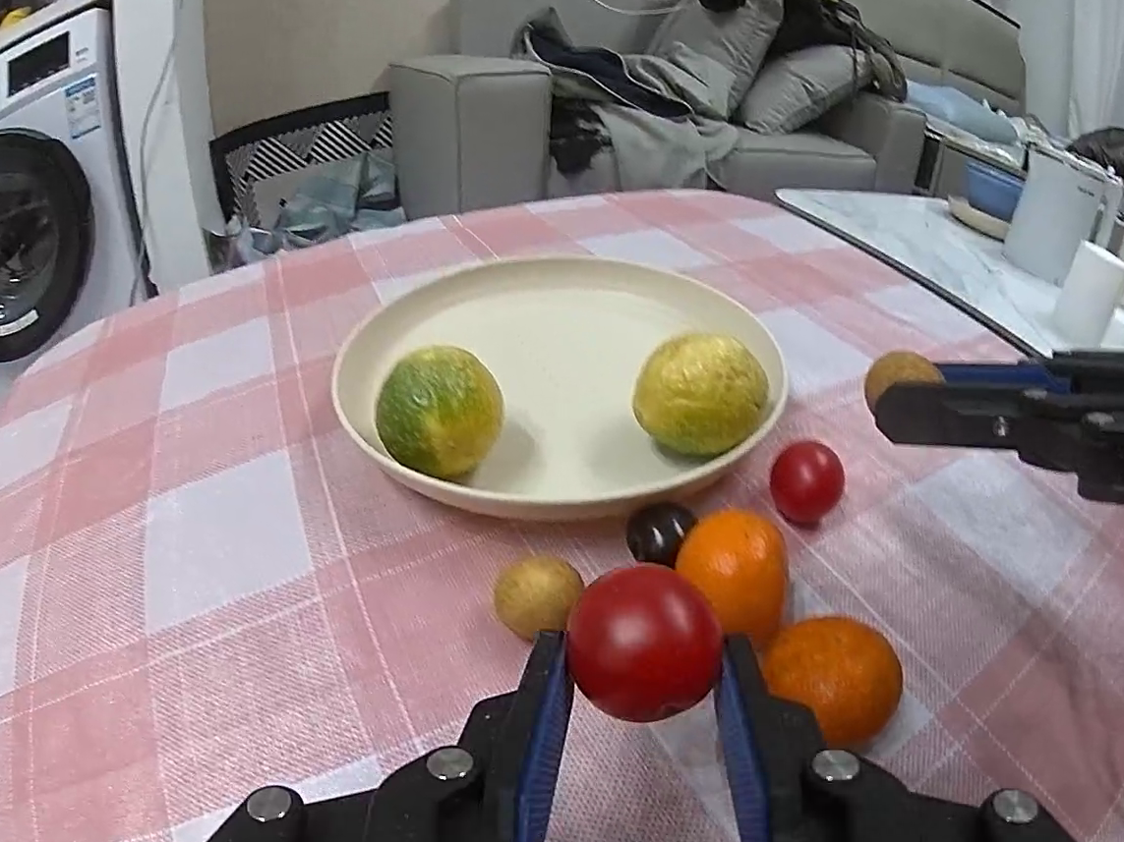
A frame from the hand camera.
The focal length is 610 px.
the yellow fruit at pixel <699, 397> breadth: 0.048 m
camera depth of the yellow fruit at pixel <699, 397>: 0.210 m
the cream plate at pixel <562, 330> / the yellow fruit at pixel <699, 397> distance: 0.121 m
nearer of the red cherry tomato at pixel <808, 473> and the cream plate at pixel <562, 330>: the red cherry tomato
